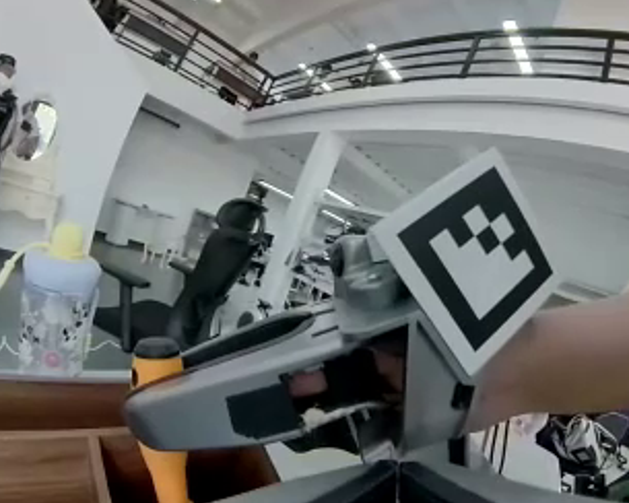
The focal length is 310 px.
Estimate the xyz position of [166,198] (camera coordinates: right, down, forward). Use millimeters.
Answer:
(-2443, -895, 5207)

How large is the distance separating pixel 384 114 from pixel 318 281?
1856 mm

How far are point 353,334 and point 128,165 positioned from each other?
571.8 cm

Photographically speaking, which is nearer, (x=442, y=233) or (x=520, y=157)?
(x=442, y=233)

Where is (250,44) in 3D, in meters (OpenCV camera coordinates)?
(-1.262, -3.680, 5.350)

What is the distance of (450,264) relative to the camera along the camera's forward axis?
0.322ft

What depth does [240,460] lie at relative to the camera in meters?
0.18

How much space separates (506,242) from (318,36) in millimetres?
5569

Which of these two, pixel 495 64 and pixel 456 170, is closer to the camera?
pixel 456 170

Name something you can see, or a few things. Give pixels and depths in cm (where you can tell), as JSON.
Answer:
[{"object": "container", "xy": [3, 501]}, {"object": "screwdriver", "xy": [163, 468], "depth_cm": 12.1}]

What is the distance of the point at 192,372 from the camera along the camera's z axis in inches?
4.85

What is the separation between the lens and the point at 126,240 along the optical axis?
4943 millimetres

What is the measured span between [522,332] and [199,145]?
5.89 meters

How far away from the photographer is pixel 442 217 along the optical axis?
100 mm

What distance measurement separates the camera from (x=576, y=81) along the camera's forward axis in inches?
65.37

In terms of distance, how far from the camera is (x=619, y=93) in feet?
4.62

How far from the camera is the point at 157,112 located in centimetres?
483.6

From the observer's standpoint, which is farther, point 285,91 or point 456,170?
point 285,91
